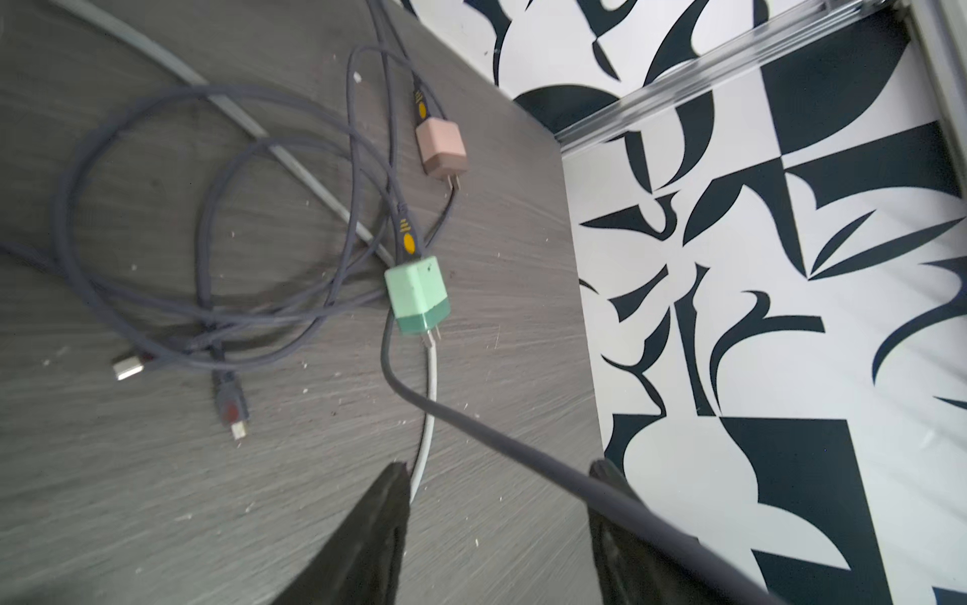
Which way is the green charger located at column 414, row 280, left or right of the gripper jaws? left
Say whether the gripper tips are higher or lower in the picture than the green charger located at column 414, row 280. lower
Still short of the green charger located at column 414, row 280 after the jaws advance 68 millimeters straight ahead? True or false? true
